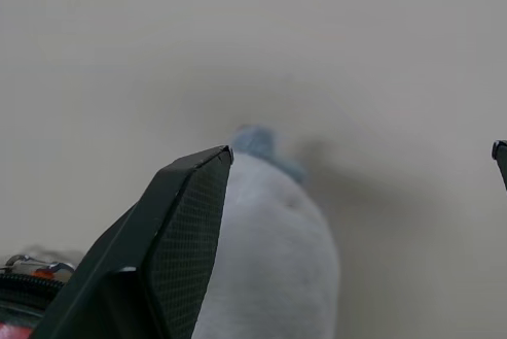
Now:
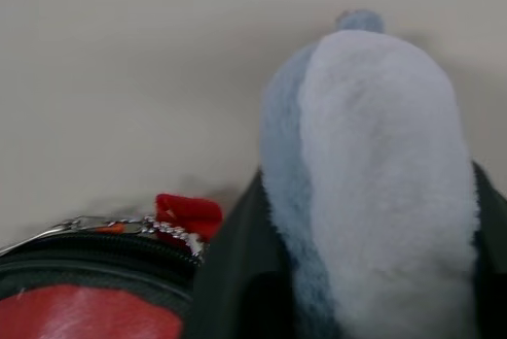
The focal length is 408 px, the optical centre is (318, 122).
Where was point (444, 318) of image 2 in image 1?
out of view
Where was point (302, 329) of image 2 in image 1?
moved
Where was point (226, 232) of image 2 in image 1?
on the gripper
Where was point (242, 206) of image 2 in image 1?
on the gripper
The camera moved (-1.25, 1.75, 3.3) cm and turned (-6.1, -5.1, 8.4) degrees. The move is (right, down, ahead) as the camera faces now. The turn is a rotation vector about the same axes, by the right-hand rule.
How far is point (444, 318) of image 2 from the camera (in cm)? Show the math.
Same point in image 1: out of view, so can't triangulate
Depth by eye ≈ 6.1 cm
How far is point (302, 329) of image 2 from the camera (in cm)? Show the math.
Same point in image 1: it moved, so can't triangulate
Depth by eye ≈ 6.3 cm
